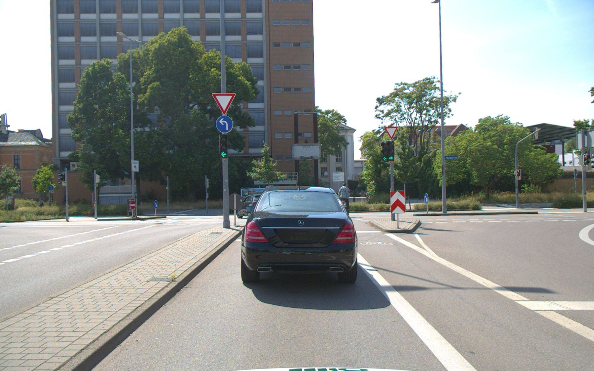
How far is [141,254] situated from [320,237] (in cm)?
594

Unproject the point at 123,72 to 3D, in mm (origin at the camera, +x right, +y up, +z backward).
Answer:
(-21403, 12612, -59890)

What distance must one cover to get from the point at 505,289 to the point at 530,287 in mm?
454

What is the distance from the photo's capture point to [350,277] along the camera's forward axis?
7.79 m

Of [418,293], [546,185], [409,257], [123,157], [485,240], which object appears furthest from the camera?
[546,185]

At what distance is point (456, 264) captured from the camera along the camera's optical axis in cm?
997

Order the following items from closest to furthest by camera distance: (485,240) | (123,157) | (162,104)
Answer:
(485,240) < (123,157) < (162,104)

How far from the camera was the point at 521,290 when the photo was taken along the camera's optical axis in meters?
7.50

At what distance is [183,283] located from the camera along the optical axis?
7.50 metres

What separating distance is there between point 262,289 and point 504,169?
4346 centimetres

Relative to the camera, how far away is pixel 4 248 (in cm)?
1469

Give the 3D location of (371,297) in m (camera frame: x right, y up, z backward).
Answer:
(0.97, -1.54, -7.02)

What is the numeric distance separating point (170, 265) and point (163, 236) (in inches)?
298

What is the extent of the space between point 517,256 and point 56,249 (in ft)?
38.0

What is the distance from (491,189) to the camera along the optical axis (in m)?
56.8

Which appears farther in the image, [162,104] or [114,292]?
[162,104]

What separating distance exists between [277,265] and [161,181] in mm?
52034

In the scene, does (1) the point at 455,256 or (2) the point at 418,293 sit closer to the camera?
(2) the point at 418,293

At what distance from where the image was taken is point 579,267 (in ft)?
31.8

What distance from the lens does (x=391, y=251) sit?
1194 cm

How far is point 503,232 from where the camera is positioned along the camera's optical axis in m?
16.5

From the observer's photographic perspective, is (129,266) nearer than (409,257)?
Yes

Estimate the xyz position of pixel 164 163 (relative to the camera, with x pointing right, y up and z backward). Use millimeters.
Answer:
(-14784, 1950, -53817)
